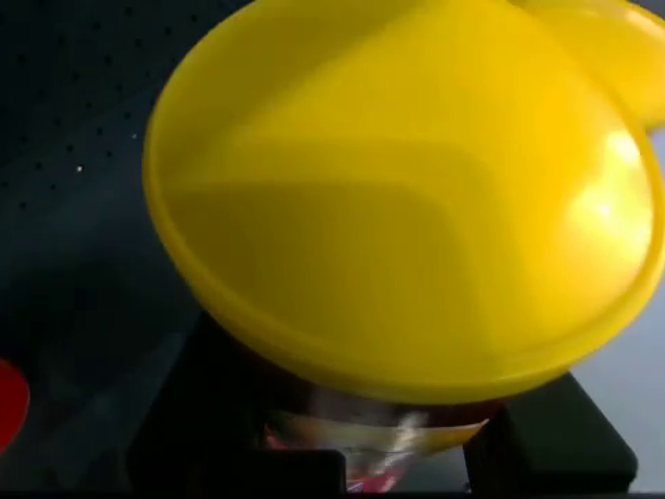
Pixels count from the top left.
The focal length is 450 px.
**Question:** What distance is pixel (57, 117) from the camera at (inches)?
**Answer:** Somewhere near 12.3 in.

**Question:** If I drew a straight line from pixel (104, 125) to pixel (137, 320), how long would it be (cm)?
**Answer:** Straight line: 15.9 cm.

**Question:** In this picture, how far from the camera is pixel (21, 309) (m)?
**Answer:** 0.295 m, roughly.

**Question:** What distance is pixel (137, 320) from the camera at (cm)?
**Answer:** The camera is 29.6 cm from pixel (137, 320).

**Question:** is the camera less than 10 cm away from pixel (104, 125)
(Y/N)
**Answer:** N

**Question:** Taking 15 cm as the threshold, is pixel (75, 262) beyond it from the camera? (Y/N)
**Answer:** Y

